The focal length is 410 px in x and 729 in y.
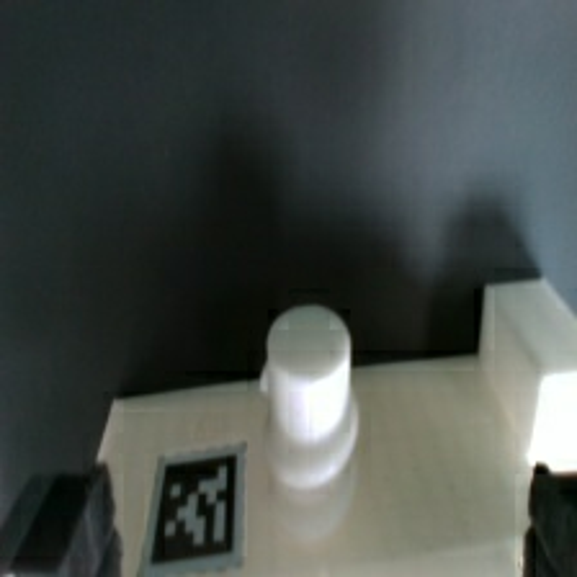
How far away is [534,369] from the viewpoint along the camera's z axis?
0.109 meters

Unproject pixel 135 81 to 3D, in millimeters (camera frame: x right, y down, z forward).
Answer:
(-42, -30, 108)

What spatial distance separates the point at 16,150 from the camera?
0.110 m

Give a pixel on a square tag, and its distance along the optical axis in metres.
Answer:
[199,503], 0.105 metres

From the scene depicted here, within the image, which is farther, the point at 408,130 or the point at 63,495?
the point at 408,130

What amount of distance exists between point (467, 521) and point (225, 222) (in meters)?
0.078

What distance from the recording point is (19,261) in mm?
117

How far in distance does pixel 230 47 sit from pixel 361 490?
74 millimetres

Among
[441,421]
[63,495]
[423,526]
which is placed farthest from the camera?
[441,421]

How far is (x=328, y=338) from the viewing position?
97mm

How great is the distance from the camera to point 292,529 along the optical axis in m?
0.099

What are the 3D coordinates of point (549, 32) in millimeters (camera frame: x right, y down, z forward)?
(72, -40, 114)

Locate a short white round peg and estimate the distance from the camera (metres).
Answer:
[307, 387], 0.089 metres

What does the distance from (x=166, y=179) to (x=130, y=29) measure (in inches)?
0.92

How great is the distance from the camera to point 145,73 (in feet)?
0.354

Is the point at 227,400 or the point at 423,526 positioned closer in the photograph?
the point at 423,526

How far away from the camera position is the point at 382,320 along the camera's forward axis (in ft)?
0.434

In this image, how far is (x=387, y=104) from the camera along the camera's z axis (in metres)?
0.115
